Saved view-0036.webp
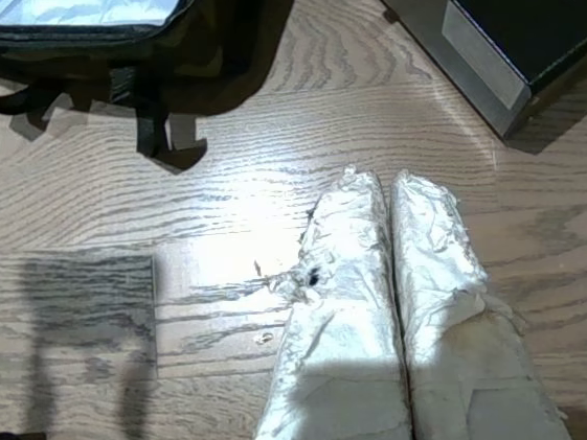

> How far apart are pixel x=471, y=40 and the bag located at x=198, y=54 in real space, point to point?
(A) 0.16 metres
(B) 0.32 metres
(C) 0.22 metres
(C)
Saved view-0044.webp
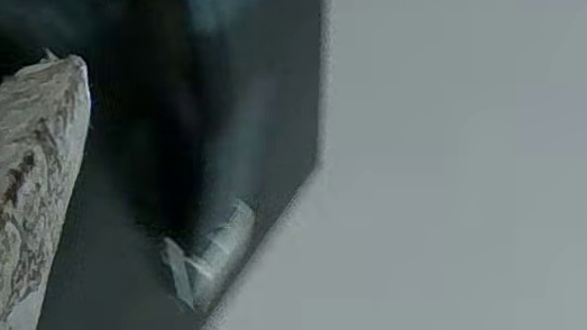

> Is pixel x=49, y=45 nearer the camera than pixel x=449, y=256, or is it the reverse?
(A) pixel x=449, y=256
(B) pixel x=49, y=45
(B)
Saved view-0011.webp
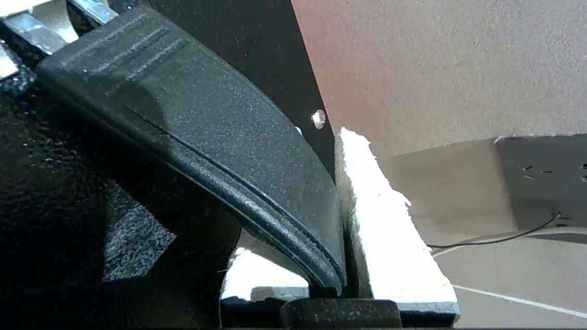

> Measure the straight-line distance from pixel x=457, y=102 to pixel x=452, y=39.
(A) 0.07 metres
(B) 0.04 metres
(A)
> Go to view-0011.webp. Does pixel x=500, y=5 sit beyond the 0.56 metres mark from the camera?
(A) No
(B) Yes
(A)
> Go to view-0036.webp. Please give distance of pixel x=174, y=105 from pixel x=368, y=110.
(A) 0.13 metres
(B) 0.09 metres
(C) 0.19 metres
(C)
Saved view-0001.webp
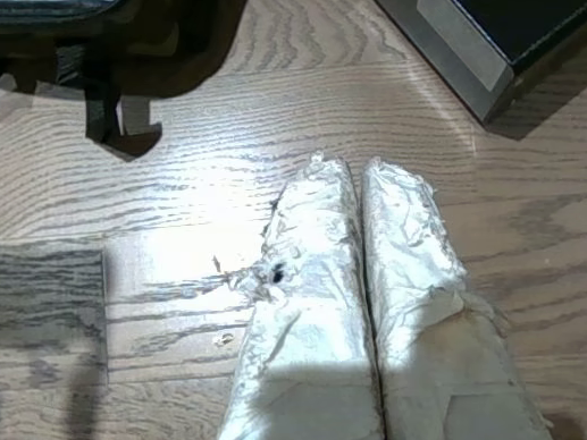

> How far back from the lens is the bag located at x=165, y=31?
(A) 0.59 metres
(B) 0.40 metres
(A)
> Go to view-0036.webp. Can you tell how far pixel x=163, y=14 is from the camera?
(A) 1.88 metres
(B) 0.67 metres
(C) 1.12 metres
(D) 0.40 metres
(B)
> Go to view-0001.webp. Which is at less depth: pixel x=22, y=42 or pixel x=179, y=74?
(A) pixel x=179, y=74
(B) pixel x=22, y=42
(B)
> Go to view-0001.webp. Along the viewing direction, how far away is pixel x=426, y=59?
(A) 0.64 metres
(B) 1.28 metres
(A)
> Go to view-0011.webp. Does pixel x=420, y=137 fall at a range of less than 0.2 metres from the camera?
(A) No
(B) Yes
(A)
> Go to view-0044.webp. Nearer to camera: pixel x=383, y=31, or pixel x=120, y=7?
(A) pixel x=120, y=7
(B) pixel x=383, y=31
(A)
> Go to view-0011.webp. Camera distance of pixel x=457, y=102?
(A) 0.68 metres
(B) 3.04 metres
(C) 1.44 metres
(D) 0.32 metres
(D)
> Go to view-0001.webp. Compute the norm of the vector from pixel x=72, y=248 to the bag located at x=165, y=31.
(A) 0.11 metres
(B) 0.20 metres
(B)
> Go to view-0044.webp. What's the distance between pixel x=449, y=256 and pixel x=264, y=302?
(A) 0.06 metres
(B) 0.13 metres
(B)
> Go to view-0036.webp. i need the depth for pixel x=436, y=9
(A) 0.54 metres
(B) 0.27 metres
(A)
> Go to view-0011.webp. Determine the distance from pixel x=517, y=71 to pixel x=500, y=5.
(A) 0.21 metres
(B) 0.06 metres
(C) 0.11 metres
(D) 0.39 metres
(B)
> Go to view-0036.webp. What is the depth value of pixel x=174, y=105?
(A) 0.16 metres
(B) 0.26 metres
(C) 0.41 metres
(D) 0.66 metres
(D)
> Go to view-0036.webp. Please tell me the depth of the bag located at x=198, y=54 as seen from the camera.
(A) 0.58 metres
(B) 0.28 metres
(A)
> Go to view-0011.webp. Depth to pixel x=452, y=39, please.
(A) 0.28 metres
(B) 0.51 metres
(A)
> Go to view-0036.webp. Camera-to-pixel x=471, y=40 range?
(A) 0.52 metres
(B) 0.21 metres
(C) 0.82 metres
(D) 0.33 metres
(A)
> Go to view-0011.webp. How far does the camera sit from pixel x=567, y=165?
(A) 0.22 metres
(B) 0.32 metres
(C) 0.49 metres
(B)
